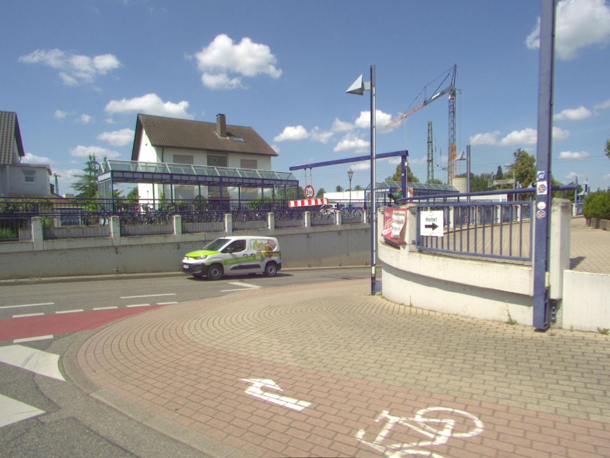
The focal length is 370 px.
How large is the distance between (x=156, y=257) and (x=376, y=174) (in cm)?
1126

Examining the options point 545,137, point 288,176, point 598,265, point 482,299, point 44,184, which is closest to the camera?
point 545,137

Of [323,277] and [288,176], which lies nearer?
[323,277]

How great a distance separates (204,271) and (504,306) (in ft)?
40.3

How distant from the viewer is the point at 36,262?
13928 mm

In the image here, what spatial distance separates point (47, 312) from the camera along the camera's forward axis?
7933mm

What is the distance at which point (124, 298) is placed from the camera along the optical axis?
33.0 ft

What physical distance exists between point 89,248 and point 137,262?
1.87 m

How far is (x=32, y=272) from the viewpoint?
45.5 feet

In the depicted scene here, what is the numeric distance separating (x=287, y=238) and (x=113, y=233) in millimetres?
8863

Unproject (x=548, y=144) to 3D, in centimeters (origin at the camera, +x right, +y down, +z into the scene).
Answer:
(281, -94, 426)

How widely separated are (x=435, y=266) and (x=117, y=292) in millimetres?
9419

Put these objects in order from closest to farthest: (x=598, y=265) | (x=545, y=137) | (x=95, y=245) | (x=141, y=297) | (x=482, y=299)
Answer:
1. (x=545, y=137)
2. (x=482, y=299)
3. (x=598, y=265)
4. (x=141, y=297)
5. (x=95, y=245)

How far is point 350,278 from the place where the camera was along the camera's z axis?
17556mm

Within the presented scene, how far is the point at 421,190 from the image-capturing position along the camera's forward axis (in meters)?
33.5

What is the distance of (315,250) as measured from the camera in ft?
73.6

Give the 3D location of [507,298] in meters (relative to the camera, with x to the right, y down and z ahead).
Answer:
(2.74, 0.90, 4.98)

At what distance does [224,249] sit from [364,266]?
11.5 metres

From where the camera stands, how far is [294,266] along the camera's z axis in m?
21.5

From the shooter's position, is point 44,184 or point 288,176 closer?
point 288,176

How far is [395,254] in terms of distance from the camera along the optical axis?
7308 mm

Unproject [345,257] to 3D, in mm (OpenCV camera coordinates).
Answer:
(2646, 1755, 24069)
